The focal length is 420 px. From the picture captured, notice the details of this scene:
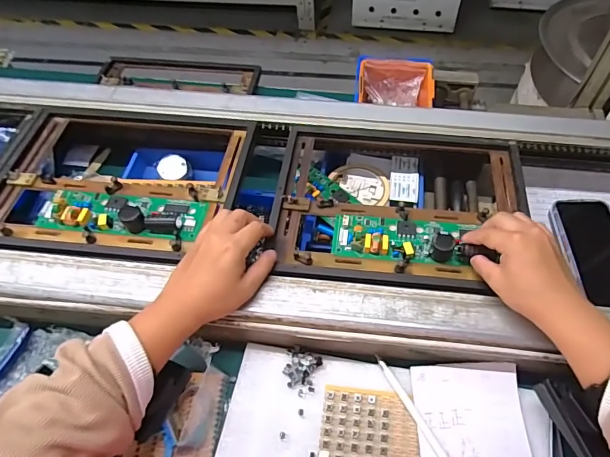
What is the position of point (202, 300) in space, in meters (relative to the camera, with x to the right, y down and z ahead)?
(-0.091, 0.065, 0.388)

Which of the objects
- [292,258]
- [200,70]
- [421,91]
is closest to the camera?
[292,258]

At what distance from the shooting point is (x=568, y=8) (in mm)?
1026

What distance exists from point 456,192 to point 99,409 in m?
0.476

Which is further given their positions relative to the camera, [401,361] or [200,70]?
[200,70]

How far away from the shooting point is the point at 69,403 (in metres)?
0.321

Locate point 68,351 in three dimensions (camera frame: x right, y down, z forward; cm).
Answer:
(-18.6, 9.8, 35.1)

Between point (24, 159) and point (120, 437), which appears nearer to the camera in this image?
point (120, 437)

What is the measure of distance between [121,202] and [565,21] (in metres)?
1.110

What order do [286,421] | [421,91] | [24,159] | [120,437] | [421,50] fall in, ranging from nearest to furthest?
[120,437] < [286,421] < [24,159] < [421,91] < [421,50]

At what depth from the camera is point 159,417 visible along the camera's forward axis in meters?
0.397

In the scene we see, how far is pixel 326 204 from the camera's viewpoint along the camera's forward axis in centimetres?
50.3

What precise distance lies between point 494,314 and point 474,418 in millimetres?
106

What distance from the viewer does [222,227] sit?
0.423m

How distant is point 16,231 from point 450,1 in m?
2.093

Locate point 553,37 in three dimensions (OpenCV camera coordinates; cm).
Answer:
(59.9, -46.0, 96.0)

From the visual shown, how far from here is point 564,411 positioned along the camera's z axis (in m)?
0.339

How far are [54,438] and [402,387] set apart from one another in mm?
295

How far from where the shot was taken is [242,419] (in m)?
0.421

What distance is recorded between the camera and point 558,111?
2.541 ft

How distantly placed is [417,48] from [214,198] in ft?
6.025

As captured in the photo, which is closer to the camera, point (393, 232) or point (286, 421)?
point (286, 421)

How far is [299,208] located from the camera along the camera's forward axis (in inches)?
19.81
